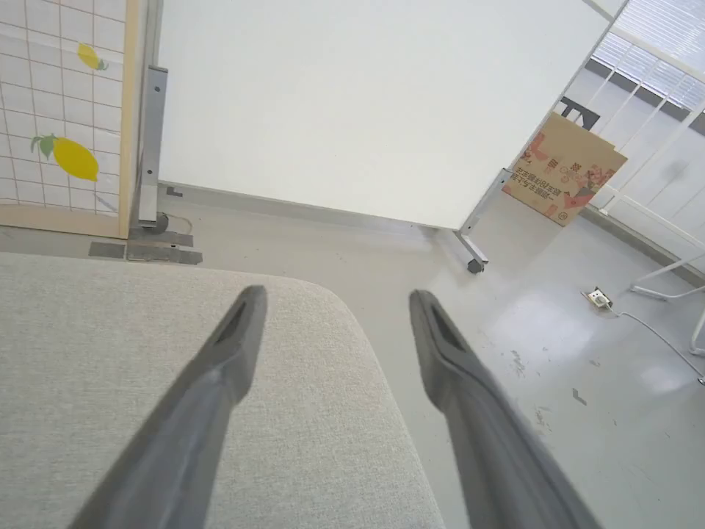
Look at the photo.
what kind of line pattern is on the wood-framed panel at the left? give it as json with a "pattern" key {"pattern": "grid"}
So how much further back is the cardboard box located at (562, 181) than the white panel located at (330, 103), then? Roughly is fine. 43 inches
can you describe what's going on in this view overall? it's an indoor room with a shiny grey floor, seen past two dark gripper fingers over a pale grey fabric-looking surface. a big white board on wheels stands in the middle, next to a panel with a printed design. over on the right there's a cardboard box leaning near a white railing, plus a cord on the floor.
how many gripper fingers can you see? two fingers
